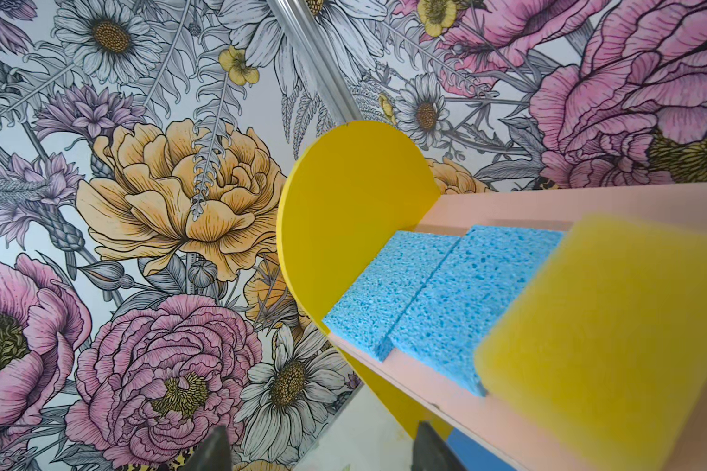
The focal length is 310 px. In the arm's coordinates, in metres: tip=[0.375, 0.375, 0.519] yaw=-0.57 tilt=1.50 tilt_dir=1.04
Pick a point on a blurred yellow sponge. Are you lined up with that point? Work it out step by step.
Blurred yellow sponge: pixel (622, 343)
Going straight down, the gripper lands: below the picture
Offset right in the picture ≈ 0.110 m
Offset up in the picture ≈ 0.044 m
Picture right, in the arm's axes = (cos(yaw), sin(yaw)) = (cos(-0.57), sin(-0.57)) = (0.842, -0.540)
Picture up, in the arm's axes = (-sin(yaw), cos(yaw)) = (0.540, 0.842)
Move = offset right × picture right + offset up × picture up = 0.110 × (0.842, -0.540) + 0.044 × (0.540, 0.842) = (0.116, -0.022) m
New position = tip + move = (0.375, 0.375) + (0.116, -0.022) = (0.491, 0.353) m
Length of the move = √(0.116² + (-0.022)²) = 0.118 m
Lined up (within 0.02 m)? 0.118 ≥ 0.02, so no
